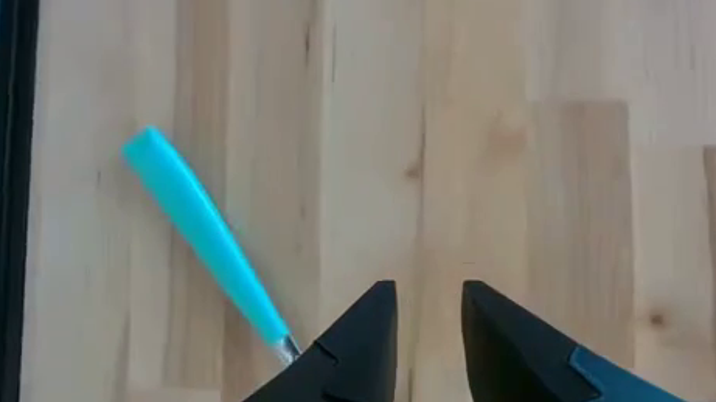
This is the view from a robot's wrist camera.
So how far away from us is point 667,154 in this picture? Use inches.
8.1
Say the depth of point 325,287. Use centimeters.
22.2
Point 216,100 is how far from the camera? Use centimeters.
23.9
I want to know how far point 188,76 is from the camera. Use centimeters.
24.2
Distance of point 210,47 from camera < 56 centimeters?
yes
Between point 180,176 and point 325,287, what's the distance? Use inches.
3.1
